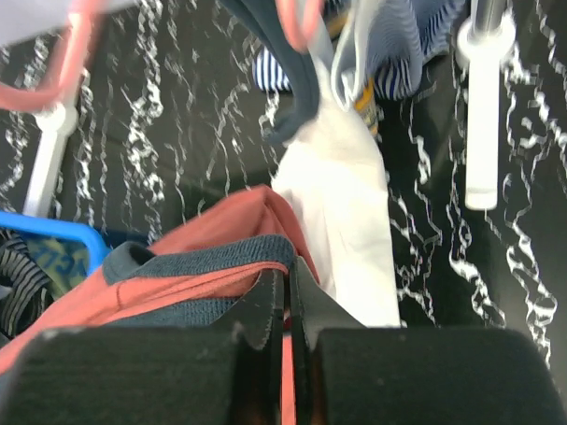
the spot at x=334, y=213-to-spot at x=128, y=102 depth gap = 6 inches
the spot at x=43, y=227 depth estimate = 16 inches
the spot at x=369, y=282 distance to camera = 16 inches
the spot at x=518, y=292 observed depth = 14 inches
